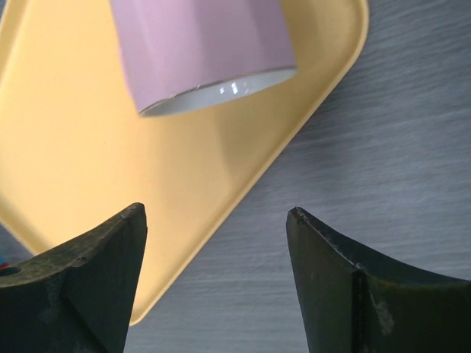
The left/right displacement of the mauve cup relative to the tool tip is 0.003 m left.
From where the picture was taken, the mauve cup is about 0.126 m away.
